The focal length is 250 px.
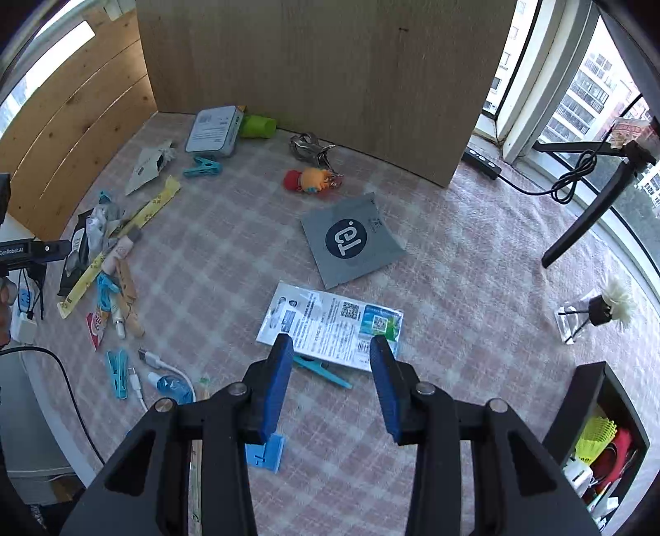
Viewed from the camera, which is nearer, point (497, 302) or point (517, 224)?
point (497, 302)

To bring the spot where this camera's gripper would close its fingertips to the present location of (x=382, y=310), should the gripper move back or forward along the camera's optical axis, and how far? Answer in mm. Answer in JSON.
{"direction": "forward", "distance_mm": 70}

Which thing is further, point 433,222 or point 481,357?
point 433,222

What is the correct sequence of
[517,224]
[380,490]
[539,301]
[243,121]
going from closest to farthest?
[380,490] < [539,301] < [517,224] < [243,121]

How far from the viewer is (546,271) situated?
20.7 cm

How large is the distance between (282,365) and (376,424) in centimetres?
12.5

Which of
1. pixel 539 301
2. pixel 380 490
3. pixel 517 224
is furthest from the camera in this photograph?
pixel 517 224

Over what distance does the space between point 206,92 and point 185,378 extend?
37.9cm

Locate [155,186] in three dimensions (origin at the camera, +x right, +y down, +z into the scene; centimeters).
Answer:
(-23.9, -12.1, 27.1)

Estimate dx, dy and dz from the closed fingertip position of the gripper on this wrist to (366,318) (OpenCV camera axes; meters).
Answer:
(0.027, -0.003, 0.066)

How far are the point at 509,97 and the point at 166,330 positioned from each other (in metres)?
0.485

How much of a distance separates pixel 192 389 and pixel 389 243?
21.7 centimetres

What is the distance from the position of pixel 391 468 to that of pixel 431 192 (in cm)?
26.5

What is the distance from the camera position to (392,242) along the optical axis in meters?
0.212

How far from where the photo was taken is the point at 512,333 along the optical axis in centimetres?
18.9

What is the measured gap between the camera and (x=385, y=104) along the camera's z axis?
0.652ft

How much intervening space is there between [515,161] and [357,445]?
0.384m

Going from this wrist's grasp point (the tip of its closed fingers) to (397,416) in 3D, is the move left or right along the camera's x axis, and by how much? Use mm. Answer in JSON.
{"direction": "right", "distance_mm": 20}

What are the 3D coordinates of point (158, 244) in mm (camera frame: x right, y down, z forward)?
(-196, -35, 240)

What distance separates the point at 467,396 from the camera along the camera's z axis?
17.5cm

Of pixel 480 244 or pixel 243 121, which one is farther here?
pixel 243 121

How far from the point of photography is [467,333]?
193mm

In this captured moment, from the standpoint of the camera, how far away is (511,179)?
246 mm

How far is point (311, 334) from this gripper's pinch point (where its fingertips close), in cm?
6.0

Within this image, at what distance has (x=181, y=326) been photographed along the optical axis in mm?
208

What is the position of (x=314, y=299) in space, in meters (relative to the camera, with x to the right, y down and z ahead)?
(-0.013, 0.019, 0.203)

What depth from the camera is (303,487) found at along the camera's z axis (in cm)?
15.7
